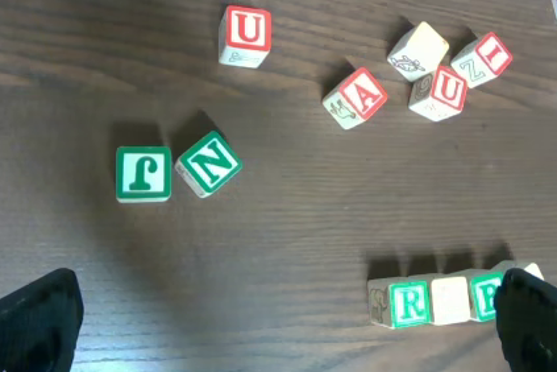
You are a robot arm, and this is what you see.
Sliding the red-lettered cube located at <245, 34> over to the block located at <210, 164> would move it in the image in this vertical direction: down.
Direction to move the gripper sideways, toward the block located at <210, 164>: left.
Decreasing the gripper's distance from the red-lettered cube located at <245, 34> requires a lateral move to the left.
